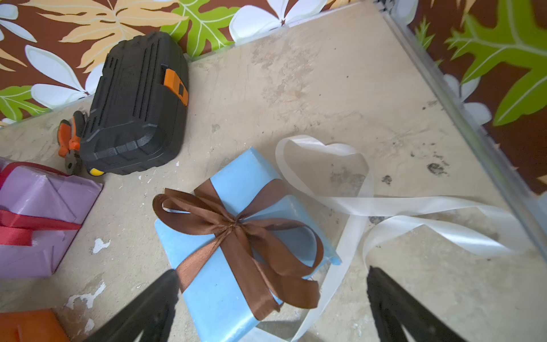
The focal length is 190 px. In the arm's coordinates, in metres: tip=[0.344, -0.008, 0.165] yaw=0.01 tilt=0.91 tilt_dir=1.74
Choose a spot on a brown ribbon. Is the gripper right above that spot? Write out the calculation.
Brown ribbon: pixel (276, 276)
Spot straight below the gripper: (288, 274)
Offset right in the image ≈ -0.011 m
Offset up in the image ≈ -0.001 m
Image right, in the arm's axes = (cos(yaw), sin(yaw)) = (cos(0.01), sin(0.01)) = (1.000, 0.010)
Image up, in the arm's axes = (-sin(yaw), cos(yaw)) = (-0.010, 1.000)
Move = offset right × image right + offset up × image up = -0.011 × (1.000, 0.010) + (-0.001) × (-0.010, 1.000) = (-0.011, -0.001) m
Target = tip + move = (0.344, -0.008) + (-0.011, -0.001) = (0.333, -0.009) m
Distance to move = √((-0.011)² + (-0.001)²) = 0.011 m
Lined up (within 0.02 m)? 0.011 < 0.02, so yes
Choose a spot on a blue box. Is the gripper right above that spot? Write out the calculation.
Blue box: pixel (223, 317)
Spot straight below the gripper: (288, 274)
Offset right in the image ≈ -0.057 m
Offset up in the image ≈ -0.030 m
Image right, in the arm's axes = (cos(yaw), sin(yaw)) = (cos(0.01), sin(0.01)) = (1.000, 0.010)
Image up, in the arm's axes = (-sin(yaw), cos(yaw)) = (-0.010, 1.000)
Move = offset right × image right + offset up × image up = -0.057 × (1.000, 0.010) + (-0.030) × (-0.010, 1.000) = (-0.057, -0.031) m
Target = tip + move = (0.344, -0.008) + (-0.057, -0.031) = (0.287, -0.039) m
Distance to move = √((-0.057)² + (-0.031)²) = 0.065 m
Lined up (within 0.02 m)? 0.065 ≥ 0.02, so no
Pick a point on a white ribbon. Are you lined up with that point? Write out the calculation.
White ribbon: pixel (365, 205)
Spot straight below the gripper: (288, 274)
Offset right in the image ≈ 0.089 m
Offset up in the image ≈ 0.071 m
Image right, in the arm's axes = (cos(yaw), sin(yaw)) = (cos(0.01), sin(0.01)) = (1.000, 0.010)
Image up, in the arm's axes = (-sin(yaw), cos(yaw)) = (-0.010, 1.000)
Move = offset right × image right + offset up × image up = 0.089 × (1.000, 0.010) + 0.071 × (-0.010, 1.000) = (0.088, 0.072) m
Target = tip + move = (0.344, -0.008) + (0.088, 0.072) = (0.432, 0.064) m
Distance to move = √(0.088² + 0.072²) = 0.114 m
Lined up (within 0.02 m)? 0.114 ≥ 0.02, so no
